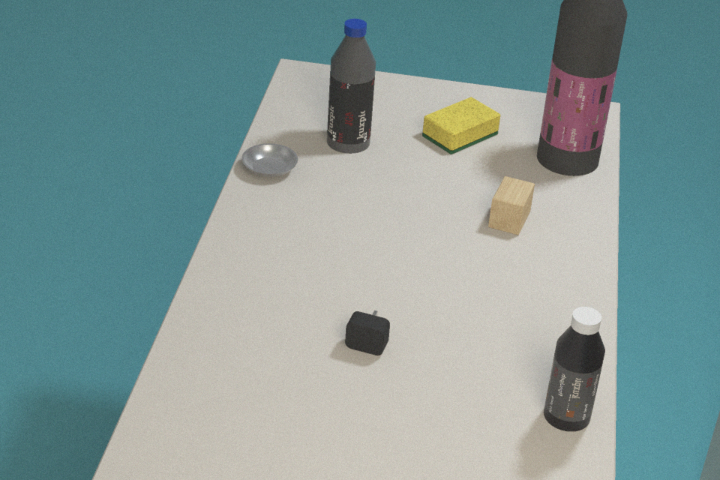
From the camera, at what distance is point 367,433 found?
1.440 metres

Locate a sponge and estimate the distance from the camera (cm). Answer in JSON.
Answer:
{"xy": [460, 125], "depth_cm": 189.7}

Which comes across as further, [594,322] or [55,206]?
[55,206]

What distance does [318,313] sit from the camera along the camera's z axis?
5.244 ft

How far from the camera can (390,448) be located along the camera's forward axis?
1.423m

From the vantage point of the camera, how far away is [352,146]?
1.880 metres

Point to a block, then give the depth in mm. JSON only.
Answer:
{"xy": [511, 205], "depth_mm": 1728}

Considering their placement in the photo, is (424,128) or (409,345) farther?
(424,128)

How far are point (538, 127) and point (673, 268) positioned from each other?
1.197 m

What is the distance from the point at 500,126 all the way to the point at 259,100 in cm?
167.1

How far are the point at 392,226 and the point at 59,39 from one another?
7.435ft

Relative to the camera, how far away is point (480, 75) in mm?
3738

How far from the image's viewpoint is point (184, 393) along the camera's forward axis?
1.473 metres

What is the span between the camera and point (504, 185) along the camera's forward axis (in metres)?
1.757

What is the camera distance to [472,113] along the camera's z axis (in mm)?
1926

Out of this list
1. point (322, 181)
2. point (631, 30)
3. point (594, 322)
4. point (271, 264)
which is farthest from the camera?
point (631, 30)

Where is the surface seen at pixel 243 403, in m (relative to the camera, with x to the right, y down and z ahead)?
(-0.127, 0.178, 1.466)

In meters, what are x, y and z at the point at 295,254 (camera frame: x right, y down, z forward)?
(-0.081, 0.018, 1.689)

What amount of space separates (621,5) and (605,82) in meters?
0.106
